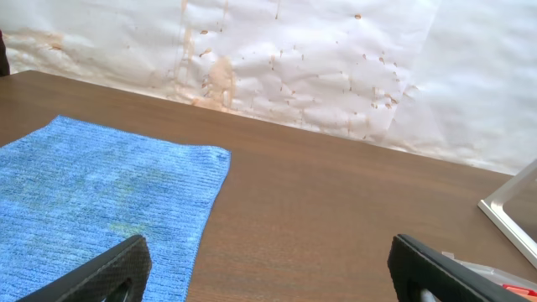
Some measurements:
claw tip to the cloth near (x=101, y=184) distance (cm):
32
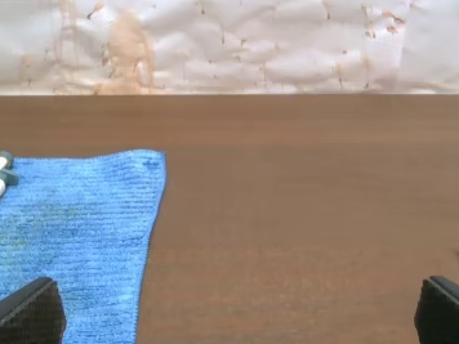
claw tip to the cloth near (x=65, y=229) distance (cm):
30
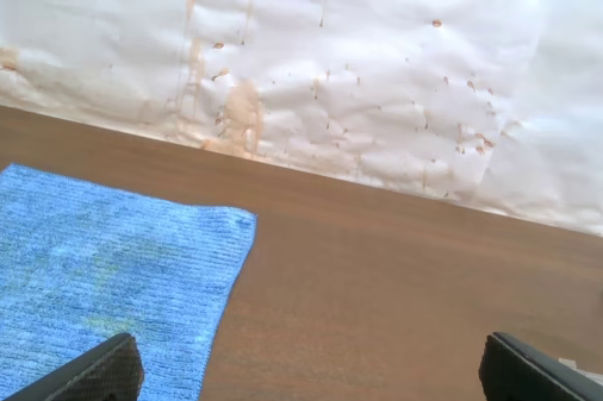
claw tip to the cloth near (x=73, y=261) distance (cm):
32
